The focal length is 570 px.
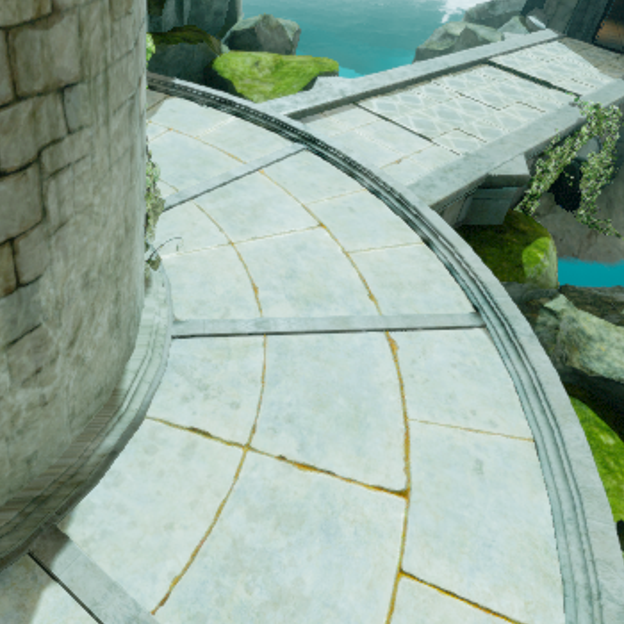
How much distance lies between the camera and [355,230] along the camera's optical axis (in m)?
8.14

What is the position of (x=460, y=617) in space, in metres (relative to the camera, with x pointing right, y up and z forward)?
(1.07, -2.18, 4.68)

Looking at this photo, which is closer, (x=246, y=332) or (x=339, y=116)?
(x=246, y=332)

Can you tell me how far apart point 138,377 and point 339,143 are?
19.5 ft

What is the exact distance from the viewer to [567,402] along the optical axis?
243 inches

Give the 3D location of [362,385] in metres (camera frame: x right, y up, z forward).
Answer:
(0.51, -0.71, 6.09)

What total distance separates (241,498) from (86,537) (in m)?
1.21

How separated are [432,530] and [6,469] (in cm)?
335

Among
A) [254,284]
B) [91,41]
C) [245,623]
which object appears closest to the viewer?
[91,41]

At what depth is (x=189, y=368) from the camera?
5845 mm

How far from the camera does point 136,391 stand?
5.41 meters

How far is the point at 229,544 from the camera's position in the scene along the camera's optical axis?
4.71m

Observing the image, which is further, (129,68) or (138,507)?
(138,507)

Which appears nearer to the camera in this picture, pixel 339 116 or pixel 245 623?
pixel 245 623

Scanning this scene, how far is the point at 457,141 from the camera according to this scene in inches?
440

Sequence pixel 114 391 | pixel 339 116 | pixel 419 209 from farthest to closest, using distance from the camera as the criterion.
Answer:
1. pixel 339 116
2. pixel 419 209
3. pixel 114 391

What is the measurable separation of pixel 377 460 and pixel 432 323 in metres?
2.04

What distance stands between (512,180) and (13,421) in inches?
349

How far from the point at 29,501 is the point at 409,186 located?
22.4 ft

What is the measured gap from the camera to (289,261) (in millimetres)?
7370

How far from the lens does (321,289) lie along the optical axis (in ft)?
23.2

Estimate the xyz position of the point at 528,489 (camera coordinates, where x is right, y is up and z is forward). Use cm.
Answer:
(193, -153, 558)

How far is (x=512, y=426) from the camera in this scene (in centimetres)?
606
